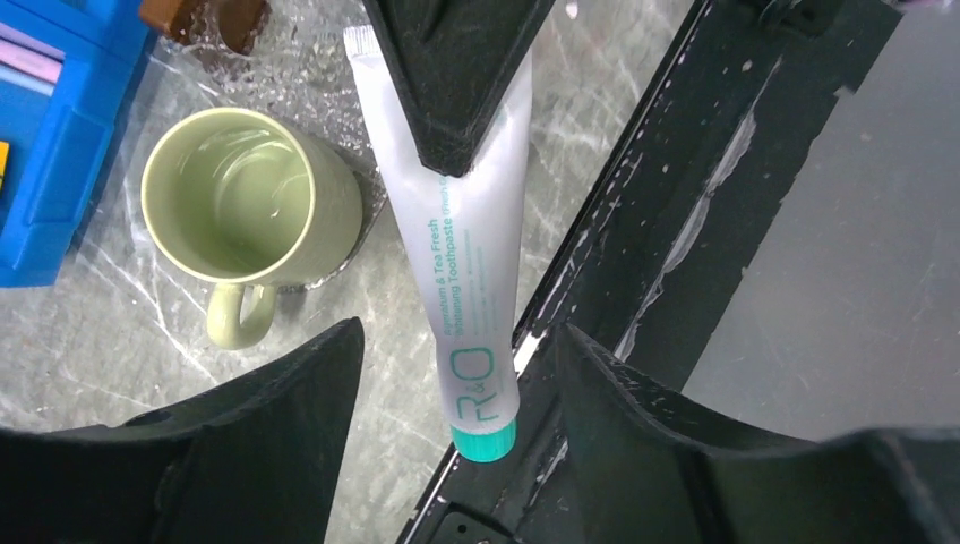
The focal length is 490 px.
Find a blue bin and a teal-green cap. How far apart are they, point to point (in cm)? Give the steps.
Blue bin: at (58, 127), depth ≈ 28.1 cm
Teal-green cap: at (485, 448), depth ≈ 18.9 cm
Difference across the image ≈ 29.1 cm
Depth difference = 28.1 - 18.9 = 9.2 cm
Total distance = √(difference across the image² + depth difference²) = √(29.1² + 9.2²) = 30.5 cm
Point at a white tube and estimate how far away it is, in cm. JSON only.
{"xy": [457, 212], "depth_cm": 14.2}
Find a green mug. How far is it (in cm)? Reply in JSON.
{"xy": [251, 193], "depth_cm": 33.5}
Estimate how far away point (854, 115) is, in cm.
34.5
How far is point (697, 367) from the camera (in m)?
0.35
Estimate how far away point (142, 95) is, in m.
0.34
